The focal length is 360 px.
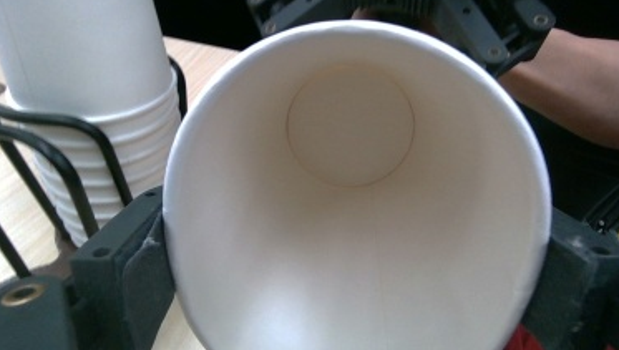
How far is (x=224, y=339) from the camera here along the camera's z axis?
8.3cm

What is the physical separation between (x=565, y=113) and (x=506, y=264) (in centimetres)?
28.0

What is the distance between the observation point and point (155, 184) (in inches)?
8.84

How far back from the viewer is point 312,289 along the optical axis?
10.7cm

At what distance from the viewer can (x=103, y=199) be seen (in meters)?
0.21

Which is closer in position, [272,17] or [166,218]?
[166,218]

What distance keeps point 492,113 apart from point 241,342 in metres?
0.07

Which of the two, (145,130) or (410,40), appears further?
(145,130)

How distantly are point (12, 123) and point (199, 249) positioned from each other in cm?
15.6

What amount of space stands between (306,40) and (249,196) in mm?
58

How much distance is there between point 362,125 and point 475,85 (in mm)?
95

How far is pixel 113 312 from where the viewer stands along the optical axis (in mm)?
63

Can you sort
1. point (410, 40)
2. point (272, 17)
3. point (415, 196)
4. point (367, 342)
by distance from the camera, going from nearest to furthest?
1. point (410, 40)
2. point (367, 342)
3. point (415, 196)
4. point (272, 17)

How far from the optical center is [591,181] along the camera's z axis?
39.7 cm

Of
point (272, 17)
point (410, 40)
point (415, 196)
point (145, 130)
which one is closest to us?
point (410, 40)

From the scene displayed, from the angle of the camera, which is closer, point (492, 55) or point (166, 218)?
point (166, 218)

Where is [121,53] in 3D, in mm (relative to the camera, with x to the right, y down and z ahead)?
(-93, -60, 174)

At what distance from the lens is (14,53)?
15.9cm

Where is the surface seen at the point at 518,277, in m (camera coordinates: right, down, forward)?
(0.042, 0.021, 0.073)

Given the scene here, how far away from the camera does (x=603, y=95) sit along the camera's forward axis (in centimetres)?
28.4

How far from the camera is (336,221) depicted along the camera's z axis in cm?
14.5

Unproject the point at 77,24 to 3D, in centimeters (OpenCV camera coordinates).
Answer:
(-10.4, -6.8, 15.7)

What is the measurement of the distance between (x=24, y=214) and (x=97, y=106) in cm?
17.3
